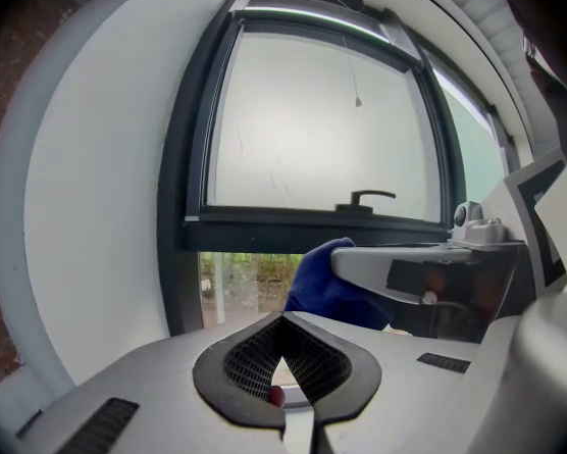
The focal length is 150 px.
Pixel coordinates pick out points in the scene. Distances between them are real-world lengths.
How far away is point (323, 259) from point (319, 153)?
369 millimetres

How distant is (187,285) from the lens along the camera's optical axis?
0.318 metres

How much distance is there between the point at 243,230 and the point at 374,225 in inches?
12.96

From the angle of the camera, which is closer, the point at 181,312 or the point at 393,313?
the point at 393,313

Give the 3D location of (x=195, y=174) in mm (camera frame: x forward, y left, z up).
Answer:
(301, 191, 116)

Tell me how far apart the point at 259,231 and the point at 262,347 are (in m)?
0.272

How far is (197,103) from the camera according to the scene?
0.944 feet

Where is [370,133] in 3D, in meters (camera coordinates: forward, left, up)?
(0.435, -0.289, 0.314)

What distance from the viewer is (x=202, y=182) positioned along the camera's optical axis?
0.314 m

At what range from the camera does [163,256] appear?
27.0 centimetres

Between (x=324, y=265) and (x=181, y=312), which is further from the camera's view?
(x=181, y=312)

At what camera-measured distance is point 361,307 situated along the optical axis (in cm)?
12.0

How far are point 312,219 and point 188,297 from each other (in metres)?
0.353

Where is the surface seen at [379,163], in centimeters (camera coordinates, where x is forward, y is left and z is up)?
(44.3, -31.4, 20.9)

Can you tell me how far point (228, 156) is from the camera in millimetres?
389

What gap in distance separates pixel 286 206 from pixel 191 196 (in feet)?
0.762

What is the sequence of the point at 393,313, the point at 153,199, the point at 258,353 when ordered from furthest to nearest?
the point at 153,199 > the point at 393,313 > the point at 258,353

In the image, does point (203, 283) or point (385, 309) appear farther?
point (203, 283)

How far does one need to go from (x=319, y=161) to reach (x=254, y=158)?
0.596ft

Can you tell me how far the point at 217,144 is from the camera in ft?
1.225

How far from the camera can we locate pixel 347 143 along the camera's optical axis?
0.426 metres

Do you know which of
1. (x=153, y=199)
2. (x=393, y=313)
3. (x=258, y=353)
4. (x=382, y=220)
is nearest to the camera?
(x=258, y=353)

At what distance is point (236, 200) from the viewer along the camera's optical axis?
15.46 inches
